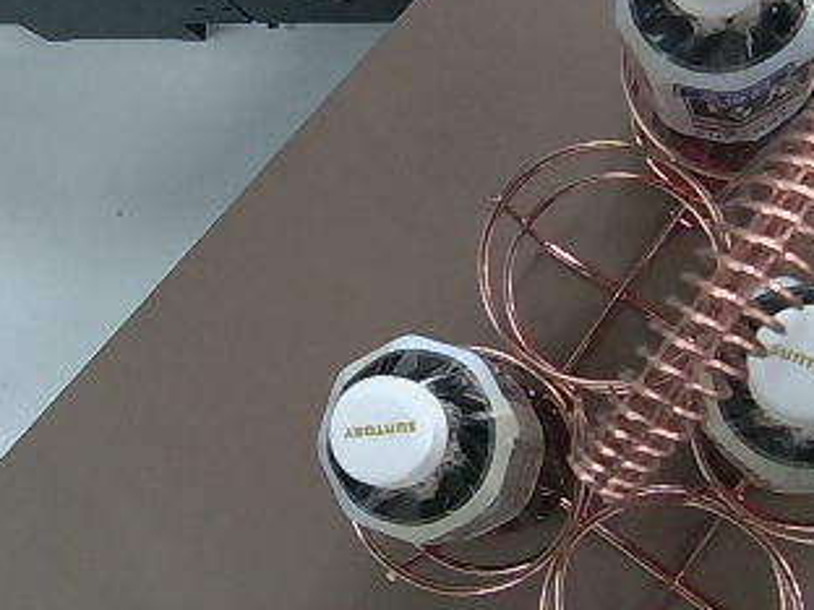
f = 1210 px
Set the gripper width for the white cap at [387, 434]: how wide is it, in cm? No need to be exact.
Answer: 3 centimeters
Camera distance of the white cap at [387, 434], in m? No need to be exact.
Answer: 0.32 meters
